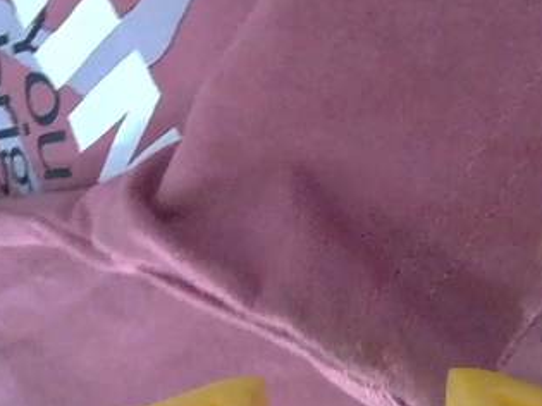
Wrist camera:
**What depth would a depth sensor at the camera report for the surface at <491, 239>?
(A) 2.3 in (B) 4.0 in**
(B) 4.0 in

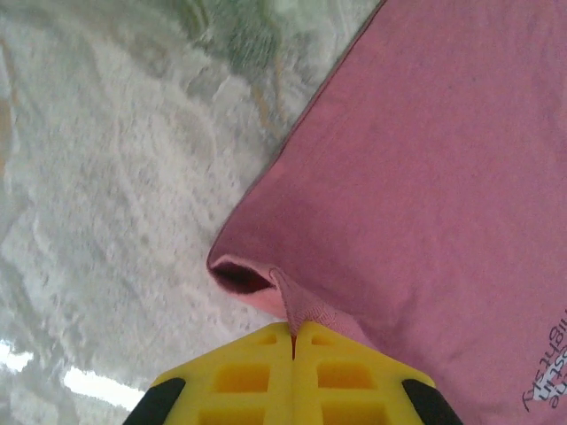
**What depth would a depth sensor at the camera report for the surface at <508, 192>?
(A) 10.4 in (B) 6.9 in (C) 4.6 in**
(A) 10.4 in

